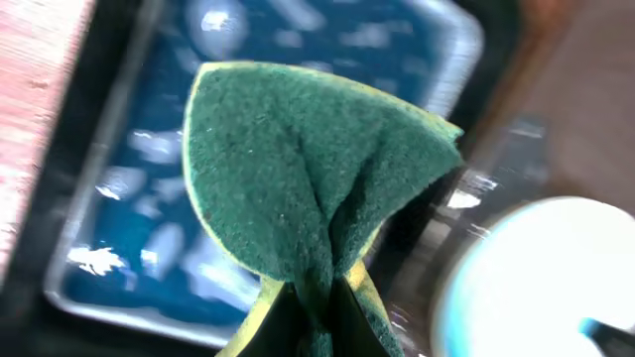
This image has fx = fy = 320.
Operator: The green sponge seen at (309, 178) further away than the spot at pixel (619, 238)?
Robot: no
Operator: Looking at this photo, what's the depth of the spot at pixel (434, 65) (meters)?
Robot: 0.200
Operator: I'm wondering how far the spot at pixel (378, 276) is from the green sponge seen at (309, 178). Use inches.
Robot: 6.6
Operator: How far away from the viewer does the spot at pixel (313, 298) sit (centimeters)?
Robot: 7.7
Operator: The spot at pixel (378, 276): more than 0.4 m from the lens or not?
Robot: no
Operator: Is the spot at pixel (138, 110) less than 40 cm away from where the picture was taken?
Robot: yes
